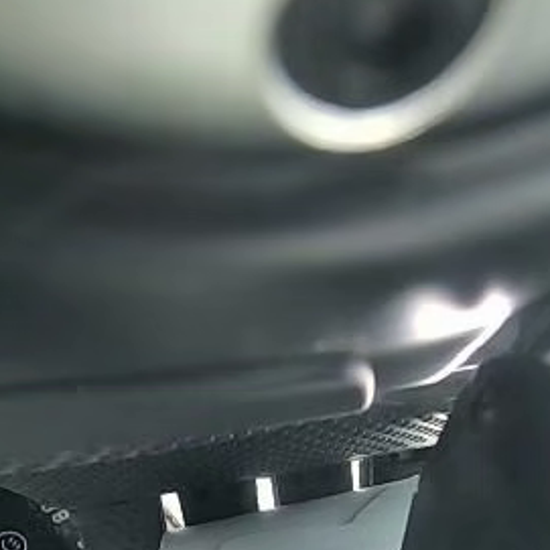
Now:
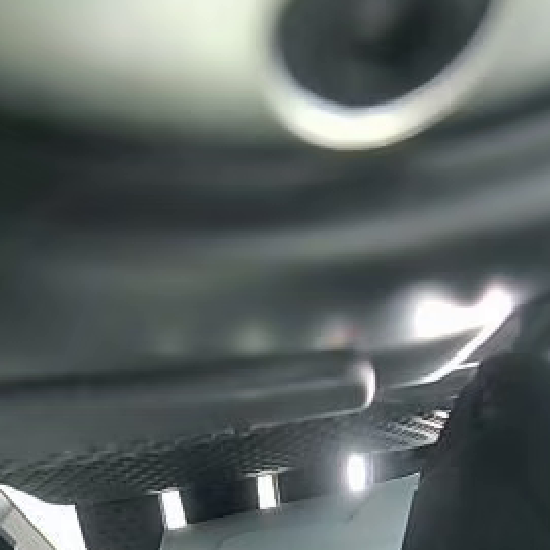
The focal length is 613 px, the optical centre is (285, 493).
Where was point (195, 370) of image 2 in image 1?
on the gripper
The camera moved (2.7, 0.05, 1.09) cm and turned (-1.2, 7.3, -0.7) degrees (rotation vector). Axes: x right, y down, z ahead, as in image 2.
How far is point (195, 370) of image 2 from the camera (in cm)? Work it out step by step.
Same point in image 1: it moves with the camera, so can't triangulate
Depth ~ 6.1 cm
